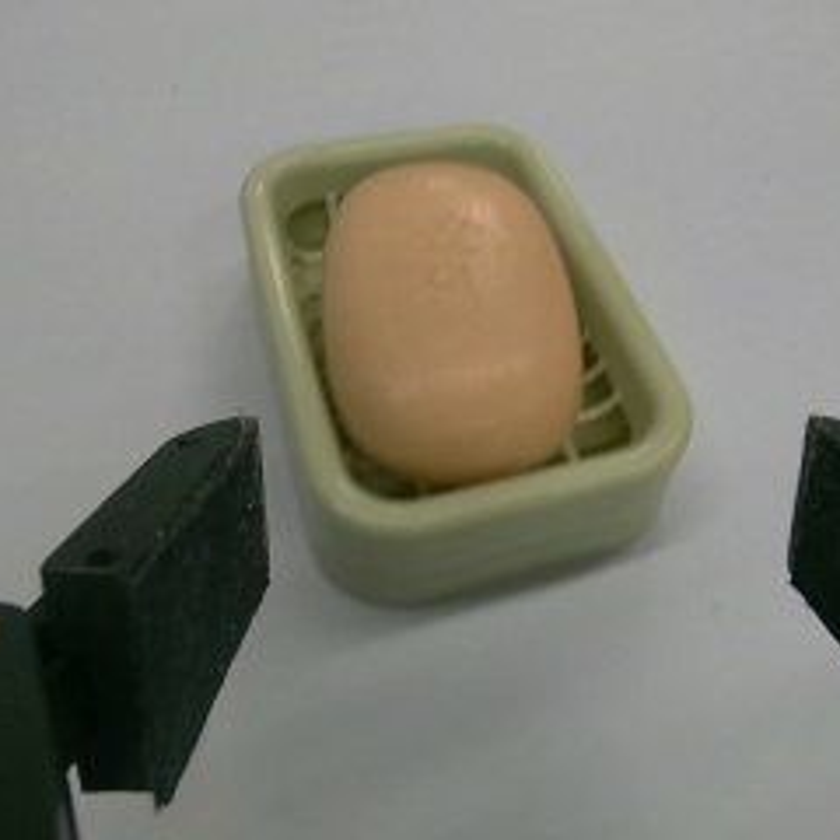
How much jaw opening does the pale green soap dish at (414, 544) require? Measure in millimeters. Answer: approximately 85 mm
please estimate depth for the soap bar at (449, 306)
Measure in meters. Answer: approximately 0.162 m
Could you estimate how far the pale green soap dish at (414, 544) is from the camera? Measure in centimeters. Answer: approximately 15.0 cm
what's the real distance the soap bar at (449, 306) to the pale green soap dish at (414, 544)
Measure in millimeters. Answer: approximately 51 mm
